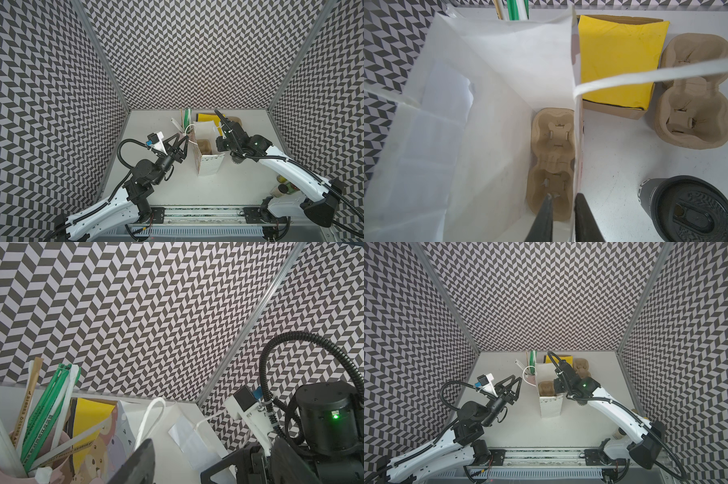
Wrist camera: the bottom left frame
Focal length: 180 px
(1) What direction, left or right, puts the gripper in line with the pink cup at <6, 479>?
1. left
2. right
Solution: 1.
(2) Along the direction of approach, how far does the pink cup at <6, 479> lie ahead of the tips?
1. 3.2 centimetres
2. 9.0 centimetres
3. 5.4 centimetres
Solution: 2.
